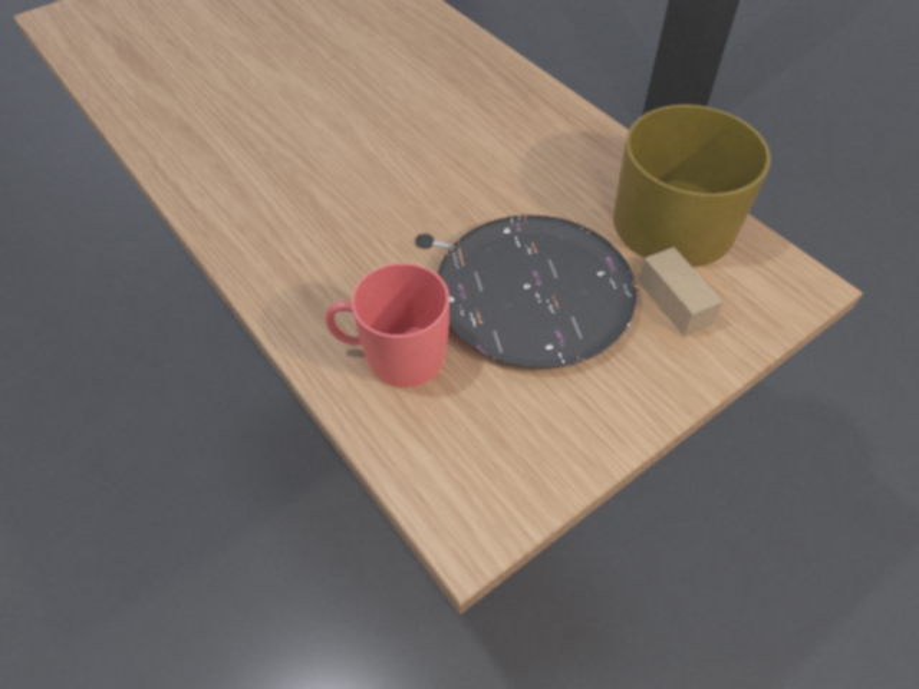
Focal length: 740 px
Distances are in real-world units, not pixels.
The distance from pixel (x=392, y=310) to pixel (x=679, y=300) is 32 centimetres.
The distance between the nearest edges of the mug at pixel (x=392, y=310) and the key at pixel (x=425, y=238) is 12 centimetres.
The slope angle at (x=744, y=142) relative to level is 89°.
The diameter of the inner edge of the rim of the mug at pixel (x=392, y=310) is 9 centimetres.
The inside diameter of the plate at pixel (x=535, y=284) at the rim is 23 centimetres.
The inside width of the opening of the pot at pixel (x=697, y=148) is 15 centimetres.
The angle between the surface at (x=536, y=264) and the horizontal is 0°.
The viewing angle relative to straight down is 37°.
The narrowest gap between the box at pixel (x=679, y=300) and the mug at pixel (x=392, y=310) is 25 centimetres.
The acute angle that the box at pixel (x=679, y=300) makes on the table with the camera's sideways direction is 65°.
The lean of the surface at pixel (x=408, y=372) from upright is 5°.
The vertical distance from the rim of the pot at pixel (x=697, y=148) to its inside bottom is 11 centimetres.
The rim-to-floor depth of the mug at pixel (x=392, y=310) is 10 centimetres.
